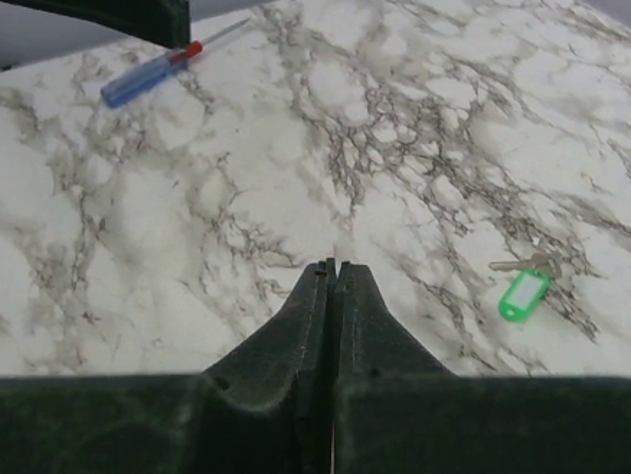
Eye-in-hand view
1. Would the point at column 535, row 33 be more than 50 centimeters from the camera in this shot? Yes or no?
yes
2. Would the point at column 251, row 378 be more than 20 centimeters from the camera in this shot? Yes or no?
no
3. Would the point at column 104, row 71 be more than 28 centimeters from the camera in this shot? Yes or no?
yes
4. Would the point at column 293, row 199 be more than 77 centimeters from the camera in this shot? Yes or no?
no
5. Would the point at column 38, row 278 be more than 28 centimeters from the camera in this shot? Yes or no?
yes
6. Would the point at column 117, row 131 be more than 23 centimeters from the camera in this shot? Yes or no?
yes
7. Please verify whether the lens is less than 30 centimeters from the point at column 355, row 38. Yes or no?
no
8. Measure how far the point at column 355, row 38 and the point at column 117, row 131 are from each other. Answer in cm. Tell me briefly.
Roughly 27.8 centimeters in a straight line.
